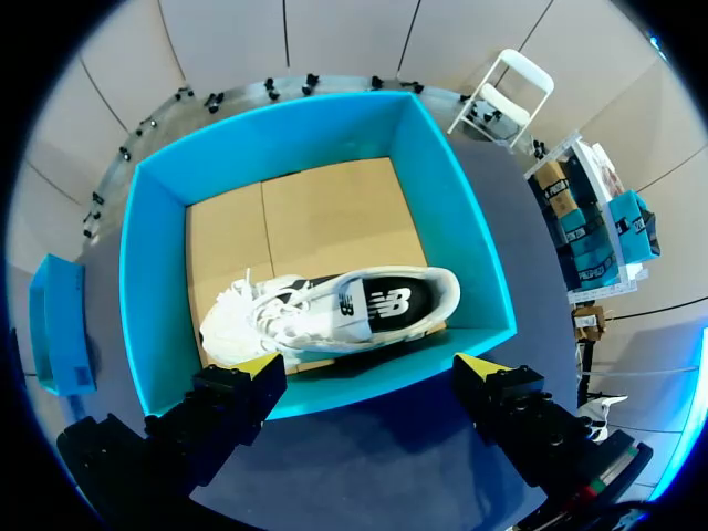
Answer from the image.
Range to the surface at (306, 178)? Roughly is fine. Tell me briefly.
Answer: Roughly 33 cm from the viewpoint.
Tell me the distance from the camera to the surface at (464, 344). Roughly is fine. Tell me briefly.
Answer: Roughly 19 cm from the viewpoint.
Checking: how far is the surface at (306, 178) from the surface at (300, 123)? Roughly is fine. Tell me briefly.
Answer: That's roughly 10 cm.
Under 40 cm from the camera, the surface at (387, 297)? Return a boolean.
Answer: true
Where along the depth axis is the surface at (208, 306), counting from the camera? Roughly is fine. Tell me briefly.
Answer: Looks like 27 cm.
